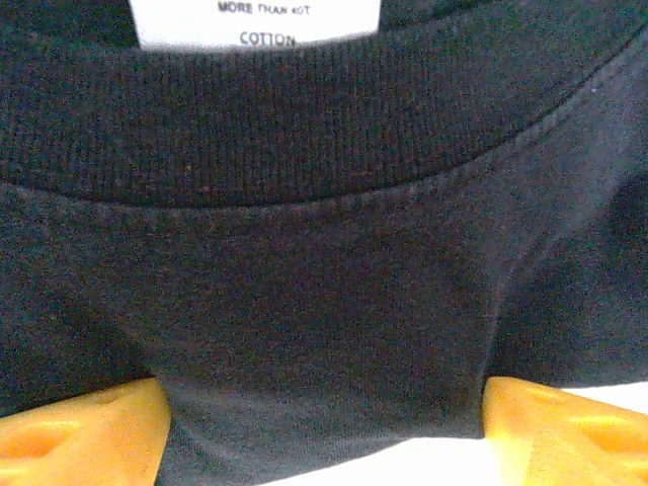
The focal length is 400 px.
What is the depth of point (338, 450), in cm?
10.3
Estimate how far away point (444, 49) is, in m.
0.064
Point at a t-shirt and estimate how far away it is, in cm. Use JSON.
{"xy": [320, 237], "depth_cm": 6.7}
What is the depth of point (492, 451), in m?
0.090
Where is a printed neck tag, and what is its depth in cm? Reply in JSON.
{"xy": [192, 25], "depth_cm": 6.2}
